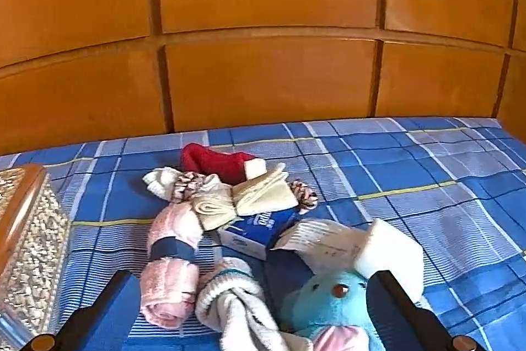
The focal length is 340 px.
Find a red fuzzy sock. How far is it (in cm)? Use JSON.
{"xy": [197, 158], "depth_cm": 42.7}
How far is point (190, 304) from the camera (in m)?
0.253
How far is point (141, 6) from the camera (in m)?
0.458
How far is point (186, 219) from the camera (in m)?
0.320
